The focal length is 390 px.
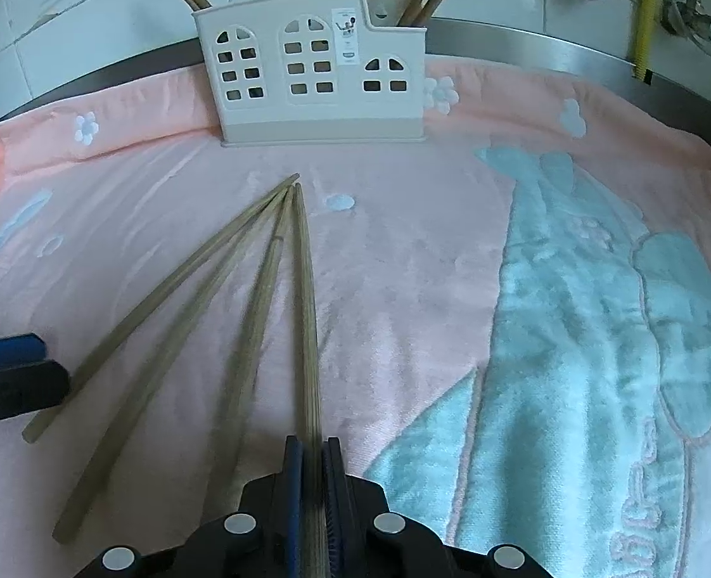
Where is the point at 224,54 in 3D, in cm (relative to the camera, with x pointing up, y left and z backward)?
(21.2, 10.5, -28.6)

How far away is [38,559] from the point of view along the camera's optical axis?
8.1 centimetres

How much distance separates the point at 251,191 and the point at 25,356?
0.18 metres

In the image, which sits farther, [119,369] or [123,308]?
[123,308]

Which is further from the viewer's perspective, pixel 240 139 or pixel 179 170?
pixel 240 139

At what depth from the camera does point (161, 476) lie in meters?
0.11

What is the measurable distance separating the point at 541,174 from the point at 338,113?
0.586 feet

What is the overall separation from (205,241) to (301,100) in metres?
0.17

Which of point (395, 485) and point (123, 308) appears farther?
point (123, 308)

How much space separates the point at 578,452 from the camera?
0.12 metres

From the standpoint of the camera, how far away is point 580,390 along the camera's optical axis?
132 mm

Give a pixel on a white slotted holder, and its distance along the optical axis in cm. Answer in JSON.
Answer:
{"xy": [315, 85], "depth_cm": 30.2}

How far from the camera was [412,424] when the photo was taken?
0.431 ft

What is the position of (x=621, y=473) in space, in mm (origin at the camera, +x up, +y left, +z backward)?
(-62, -103, -109)

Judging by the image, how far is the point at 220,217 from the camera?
243 mm

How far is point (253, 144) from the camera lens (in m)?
0.34

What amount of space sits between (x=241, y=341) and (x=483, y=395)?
10.2cm

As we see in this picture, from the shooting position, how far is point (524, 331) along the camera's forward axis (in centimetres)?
16.1
